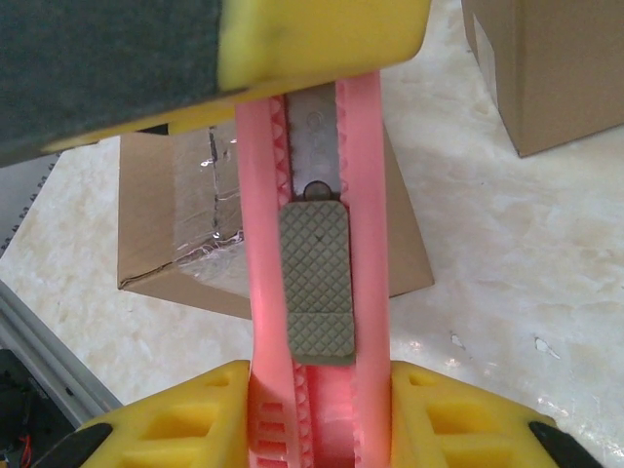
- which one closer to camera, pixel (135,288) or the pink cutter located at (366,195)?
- The pink cutter located at (366,195).
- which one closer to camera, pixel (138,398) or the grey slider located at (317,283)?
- The grey slider located at (317,283).
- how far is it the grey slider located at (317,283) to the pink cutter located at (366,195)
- I'd say 1.9 cm.
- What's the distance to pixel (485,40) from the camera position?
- Its depth is about 26.1 cm.
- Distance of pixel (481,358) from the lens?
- Close to 25.5 cm.
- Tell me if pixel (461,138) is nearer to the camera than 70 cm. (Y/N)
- Y
